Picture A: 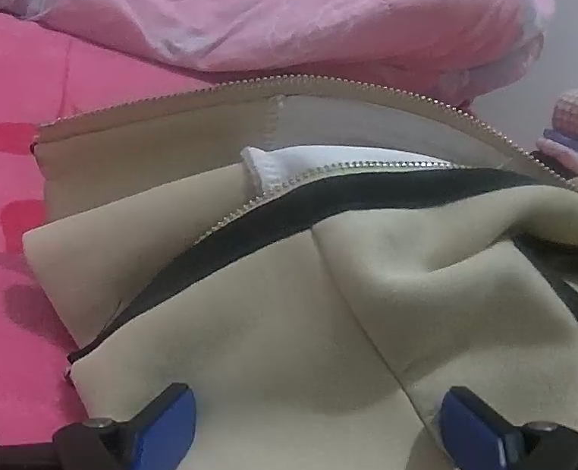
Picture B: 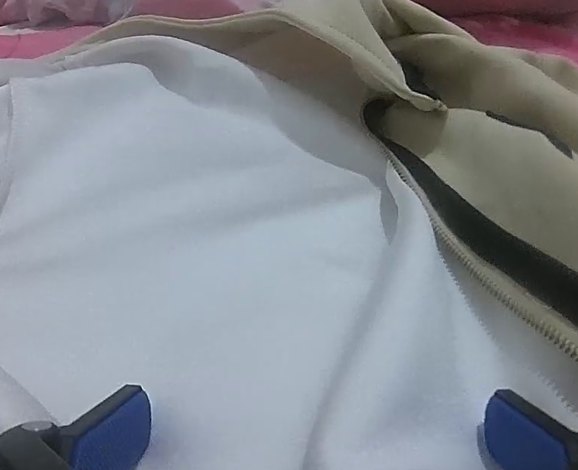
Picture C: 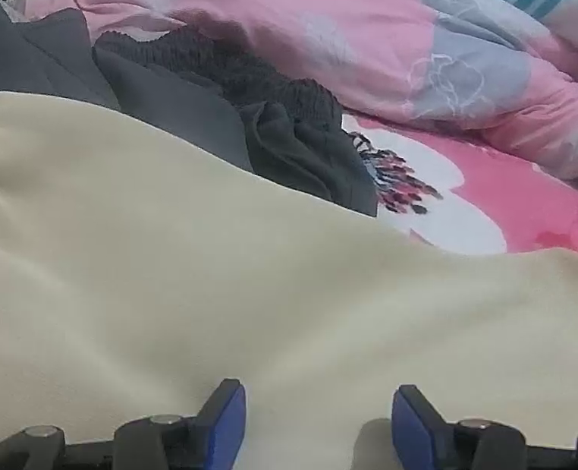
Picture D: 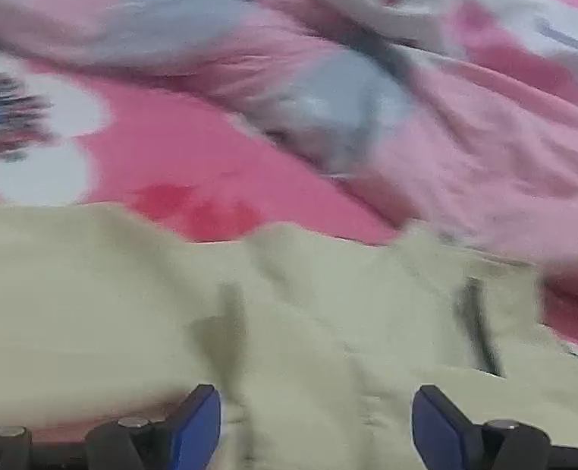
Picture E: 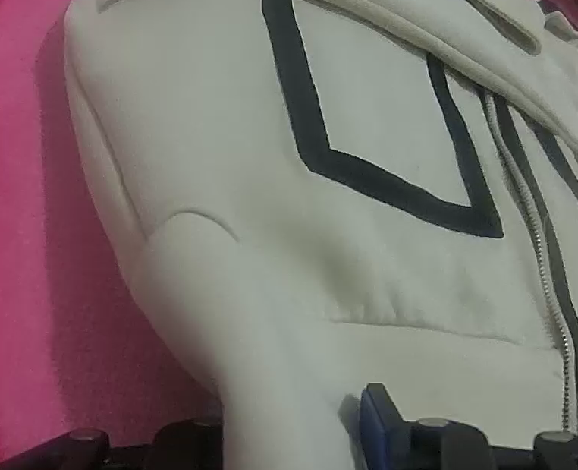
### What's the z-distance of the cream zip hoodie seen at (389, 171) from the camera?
about 0.224 m

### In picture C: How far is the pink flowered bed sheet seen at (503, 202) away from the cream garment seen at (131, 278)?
about 0.354 m

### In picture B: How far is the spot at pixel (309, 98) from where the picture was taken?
about 0.317 m

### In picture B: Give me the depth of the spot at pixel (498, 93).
about 0.263 m

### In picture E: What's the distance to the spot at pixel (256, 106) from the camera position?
about 0.195 m

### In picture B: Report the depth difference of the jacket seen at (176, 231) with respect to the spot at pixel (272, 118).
about -0.090 m

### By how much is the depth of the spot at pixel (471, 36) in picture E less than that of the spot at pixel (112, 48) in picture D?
0.186 m

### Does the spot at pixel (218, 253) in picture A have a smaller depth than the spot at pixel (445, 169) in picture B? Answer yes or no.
yes

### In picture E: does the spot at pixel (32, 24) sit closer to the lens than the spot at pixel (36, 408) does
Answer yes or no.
no

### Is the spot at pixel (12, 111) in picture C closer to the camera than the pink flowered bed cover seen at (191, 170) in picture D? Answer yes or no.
yes

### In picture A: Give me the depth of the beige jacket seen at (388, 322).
about 0.143 m

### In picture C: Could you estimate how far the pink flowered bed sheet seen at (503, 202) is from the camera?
about 0.434 m

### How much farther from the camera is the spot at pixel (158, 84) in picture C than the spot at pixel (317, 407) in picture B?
0.127 m

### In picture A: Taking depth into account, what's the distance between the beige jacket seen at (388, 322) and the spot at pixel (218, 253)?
about 0.049 m

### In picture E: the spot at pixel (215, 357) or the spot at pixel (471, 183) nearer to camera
the spot at pixel (215, 357)

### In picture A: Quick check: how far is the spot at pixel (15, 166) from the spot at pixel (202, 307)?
about 0.178 m

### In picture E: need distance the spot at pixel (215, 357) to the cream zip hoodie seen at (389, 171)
about 0.135 m

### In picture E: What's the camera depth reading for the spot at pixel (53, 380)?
about 0.127 m

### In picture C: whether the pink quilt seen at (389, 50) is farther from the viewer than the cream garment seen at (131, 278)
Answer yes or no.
yes

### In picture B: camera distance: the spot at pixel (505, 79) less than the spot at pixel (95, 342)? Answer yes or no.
no

